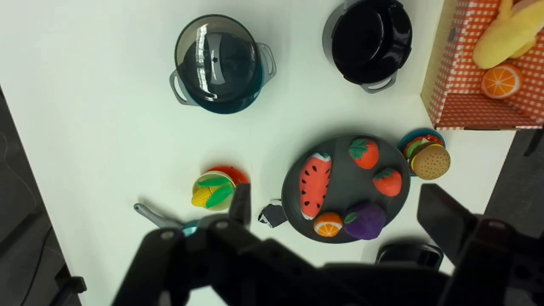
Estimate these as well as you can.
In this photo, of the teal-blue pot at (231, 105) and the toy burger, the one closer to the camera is the teal-blue pot.
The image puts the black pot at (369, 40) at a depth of 49.9cm.
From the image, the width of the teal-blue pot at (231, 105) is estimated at 12.9cm.
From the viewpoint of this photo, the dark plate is 60.5cm away.
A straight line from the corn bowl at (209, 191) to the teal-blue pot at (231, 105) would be 18.2cm long.
